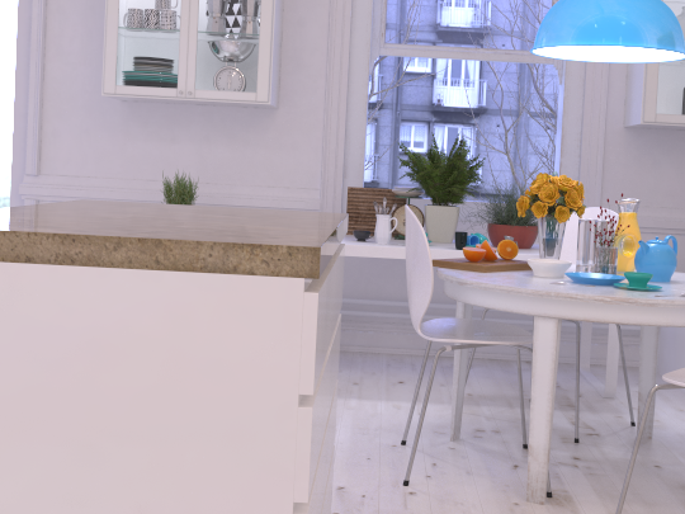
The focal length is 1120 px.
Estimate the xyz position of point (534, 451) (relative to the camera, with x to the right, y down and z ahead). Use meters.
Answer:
(0.56, 0.57, 3.31)

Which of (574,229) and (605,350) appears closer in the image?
(574,229)

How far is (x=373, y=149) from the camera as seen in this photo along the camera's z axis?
916 centimetres

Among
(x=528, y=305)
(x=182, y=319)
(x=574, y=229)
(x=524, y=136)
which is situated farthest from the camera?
(x=524, y=136)

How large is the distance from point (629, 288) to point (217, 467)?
2.08m

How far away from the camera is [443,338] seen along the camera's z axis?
11.8ft

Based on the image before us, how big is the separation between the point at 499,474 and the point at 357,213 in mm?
2179

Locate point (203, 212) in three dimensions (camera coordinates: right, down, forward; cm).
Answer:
(-30, -10, 243)

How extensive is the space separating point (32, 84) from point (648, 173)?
10.6ft

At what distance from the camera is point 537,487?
3.31 m

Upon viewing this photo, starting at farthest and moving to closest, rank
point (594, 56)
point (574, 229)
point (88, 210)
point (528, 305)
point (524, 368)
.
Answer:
point (524, 368)
point (574, 229)
point (594, 56)
point (528, 305)
point (88, 210)

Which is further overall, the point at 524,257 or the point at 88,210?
the point at 524,257

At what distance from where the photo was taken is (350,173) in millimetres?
5881

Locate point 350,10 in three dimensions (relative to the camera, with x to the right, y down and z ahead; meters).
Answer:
(0.04, -1.27, 5.78)

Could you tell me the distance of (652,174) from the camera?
5.78m

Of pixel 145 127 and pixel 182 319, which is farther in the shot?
pixel 145 127

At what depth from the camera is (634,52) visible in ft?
13.9

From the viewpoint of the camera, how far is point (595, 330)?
19.2 ft

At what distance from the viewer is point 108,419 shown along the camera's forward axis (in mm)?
1627

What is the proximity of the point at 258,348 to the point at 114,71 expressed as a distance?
161 inches

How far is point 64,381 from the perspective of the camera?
64.0 inches

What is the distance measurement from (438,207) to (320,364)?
3.54 m

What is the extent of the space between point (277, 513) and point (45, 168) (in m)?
4.59
